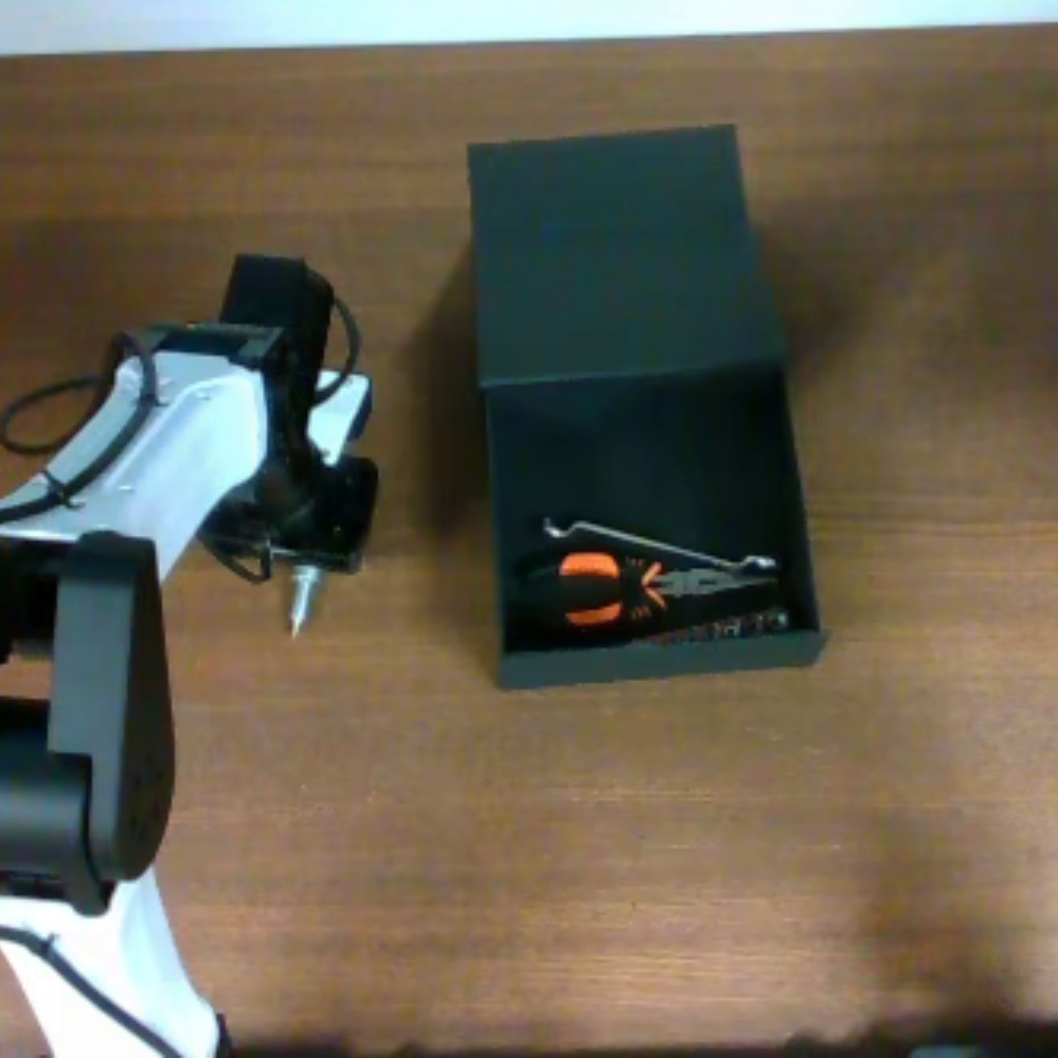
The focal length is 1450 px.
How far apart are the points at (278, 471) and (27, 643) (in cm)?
24.4
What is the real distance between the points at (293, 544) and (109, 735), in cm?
36.0
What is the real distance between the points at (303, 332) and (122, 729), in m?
0.34
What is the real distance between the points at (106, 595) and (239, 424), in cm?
17.6
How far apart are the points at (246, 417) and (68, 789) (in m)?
0.21
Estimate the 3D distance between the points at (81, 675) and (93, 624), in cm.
1.8
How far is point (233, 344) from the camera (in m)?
0.69
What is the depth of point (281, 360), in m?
0.71
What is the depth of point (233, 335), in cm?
70.2
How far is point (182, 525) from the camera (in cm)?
60.3
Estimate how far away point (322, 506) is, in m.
0.85
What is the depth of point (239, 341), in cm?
69.5
